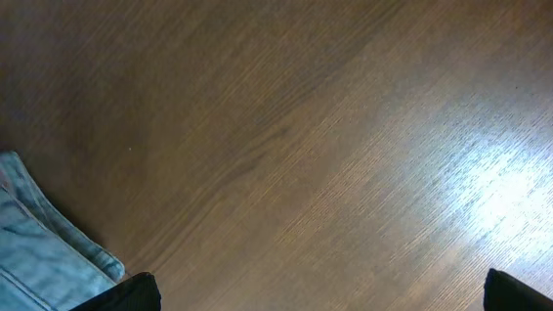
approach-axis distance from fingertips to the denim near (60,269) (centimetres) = 19.2
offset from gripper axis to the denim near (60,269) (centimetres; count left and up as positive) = (27.1, -16.2)
